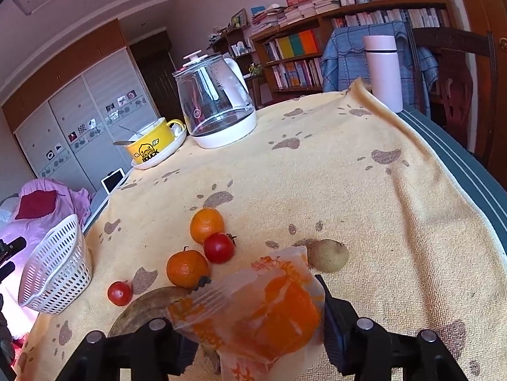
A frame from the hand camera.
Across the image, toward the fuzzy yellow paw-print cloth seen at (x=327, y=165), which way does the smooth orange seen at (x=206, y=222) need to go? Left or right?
right
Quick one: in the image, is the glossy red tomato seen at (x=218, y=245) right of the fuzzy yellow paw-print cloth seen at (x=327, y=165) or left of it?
left
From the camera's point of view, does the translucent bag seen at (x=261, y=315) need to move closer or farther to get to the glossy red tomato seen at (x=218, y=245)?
farther
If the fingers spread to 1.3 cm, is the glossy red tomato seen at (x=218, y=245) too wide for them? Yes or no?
Yes.
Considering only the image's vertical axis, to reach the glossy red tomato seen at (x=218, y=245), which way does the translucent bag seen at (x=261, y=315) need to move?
up
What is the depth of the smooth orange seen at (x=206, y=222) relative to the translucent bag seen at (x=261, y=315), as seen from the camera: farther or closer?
farther
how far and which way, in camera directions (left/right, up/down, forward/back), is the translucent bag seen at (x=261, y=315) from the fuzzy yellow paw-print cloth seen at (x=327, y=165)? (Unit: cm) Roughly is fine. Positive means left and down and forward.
+8, +11, -19
